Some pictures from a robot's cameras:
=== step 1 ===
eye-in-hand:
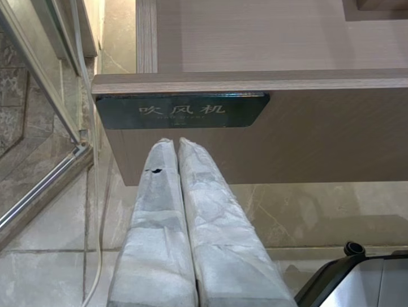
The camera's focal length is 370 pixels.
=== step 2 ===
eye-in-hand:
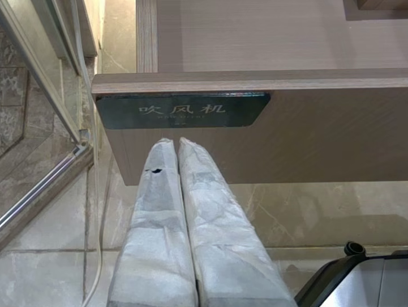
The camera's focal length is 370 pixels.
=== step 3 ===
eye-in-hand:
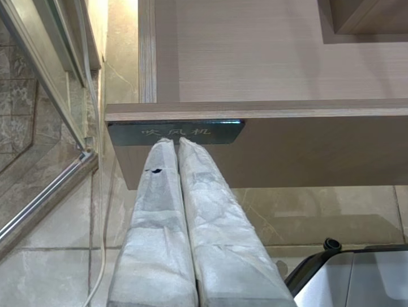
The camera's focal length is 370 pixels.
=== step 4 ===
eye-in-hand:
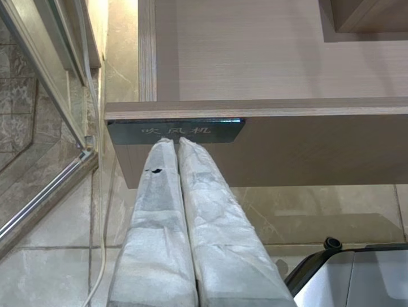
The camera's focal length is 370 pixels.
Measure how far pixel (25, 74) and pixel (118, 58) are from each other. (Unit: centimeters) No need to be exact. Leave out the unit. 18
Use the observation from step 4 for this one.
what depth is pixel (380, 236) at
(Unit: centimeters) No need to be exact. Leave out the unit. 70
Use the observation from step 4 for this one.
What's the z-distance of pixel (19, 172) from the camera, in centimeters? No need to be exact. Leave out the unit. 60
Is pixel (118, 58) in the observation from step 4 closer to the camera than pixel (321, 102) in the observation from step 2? No.
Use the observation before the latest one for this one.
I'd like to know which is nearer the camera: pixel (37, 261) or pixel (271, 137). pixel (271, 137)
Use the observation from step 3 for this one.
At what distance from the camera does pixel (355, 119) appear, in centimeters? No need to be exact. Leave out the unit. 30
